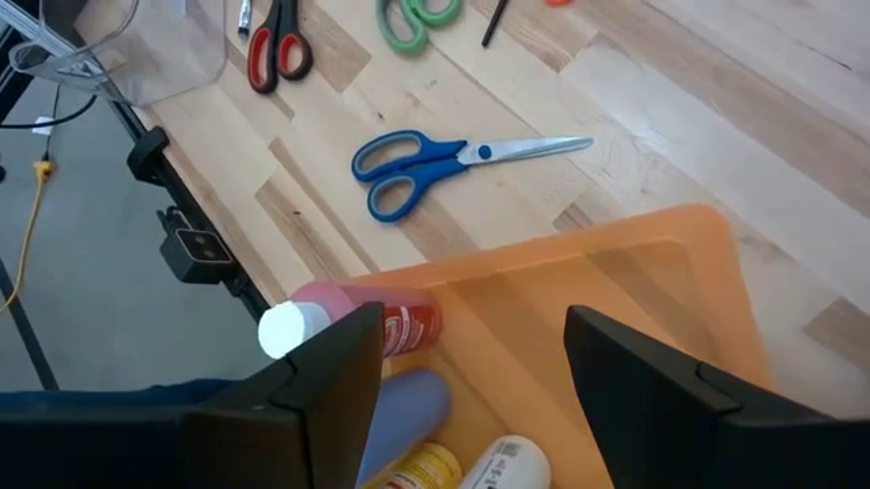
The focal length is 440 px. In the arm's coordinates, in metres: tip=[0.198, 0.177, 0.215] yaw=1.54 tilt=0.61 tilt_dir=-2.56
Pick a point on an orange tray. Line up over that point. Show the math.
Orange tray: pixel (647, 266)
Going straight down, the gripper lands at: (570, 313)
Offset right in the image ≈ 0.053 m
Offset up in the image ≈ 0.033 m
Image right, in the arm's axes = (cos(yaw), sin(yaw)) = (cos(1.54), sin(1.54)) = (0.031, 1.000)
Image up, in the arm's axes = (-sin(yaw), cos(yaw)) = (-1.000, 0.031)
Move = offset right × image right + offset up × image up = 0.053 × (0.031, 1.000) + 0.033 × (-1.000, 0.031) = (-0.031, 0.054) m
Goal = tip + move = (0.198, 0.177) + (-0.031, 0.054) = (0.167, 0.231) m
Length of the move = √((-0.031)² + 0.054²) = 0.062 m
Already lined up (within 0.02 m)? 0.062 ≥ 0.02, so no
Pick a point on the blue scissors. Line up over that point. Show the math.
Blue scissors: pixel (439, 160)
Going straight down, the gripper lands at: (570, 313)
Offset right in the image ≈ -0.099 m
Offset up in the image ≈ 0.124 m
Image right, in the arm's axes = (cos(yaw), sin(yaw)) = (cos(1.54), sin(1.54)) = (0.031, 1.000)
Image up, in the arm's axes = (-sin(yaw), cos(yaw)) = (-1.000, 0.031)
Move = offset right × image right + offset up × image up = -0.099 × (0.031, 1.000) + 0.124 × (-1.000, 0.031) = (-0.127, -0.095) m
Goal = tip + move = (0.198, 0.177) + (-0.127, -0.095) = (0.071, 0.082) m
Length of the move = √((-0.127)² + (-0.095)²) = 0.159 m
Already lined up (within 0.02 m)? 0.159 ≥ 0.02, so no
